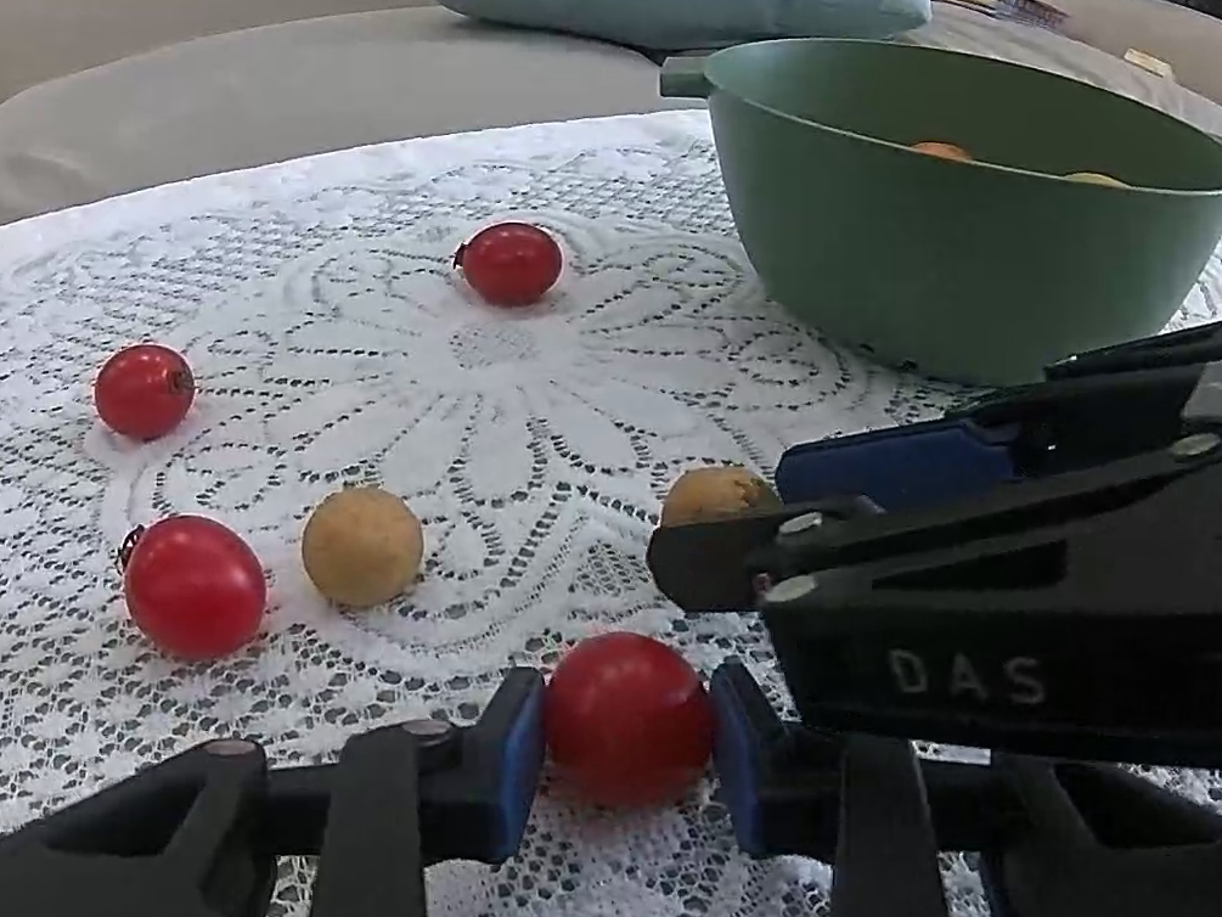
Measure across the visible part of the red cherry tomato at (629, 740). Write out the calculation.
Real span ≈ 2.8 cm
Edges: (624, 633), (633, 806)
Span in pixels = √((633 − 624)² + (806 − 633)²) = 173 px
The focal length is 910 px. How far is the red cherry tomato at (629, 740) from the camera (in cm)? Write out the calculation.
Distance from the camera = focal length × real span / span in pixels = 910 × 2.8 / 173 = 14.7 cm
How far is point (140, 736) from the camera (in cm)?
16.2
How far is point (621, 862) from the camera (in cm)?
14.8
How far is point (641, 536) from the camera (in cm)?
21.9
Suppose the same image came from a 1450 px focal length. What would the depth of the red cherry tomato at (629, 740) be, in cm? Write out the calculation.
Distance from the camera = focal length × real span / span in pixels = 1450 × 2.8 / 173 = 23.5 cm
